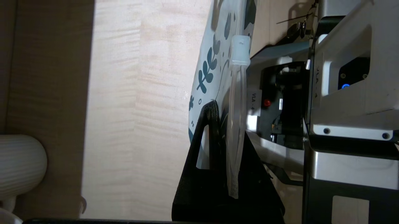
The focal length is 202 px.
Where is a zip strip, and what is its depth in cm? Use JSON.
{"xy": [233, 130], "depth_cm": 7.5}
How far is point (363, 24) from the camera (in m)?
0.24
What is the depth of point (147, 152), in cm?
29.2
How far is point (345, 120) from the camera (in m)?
0.29
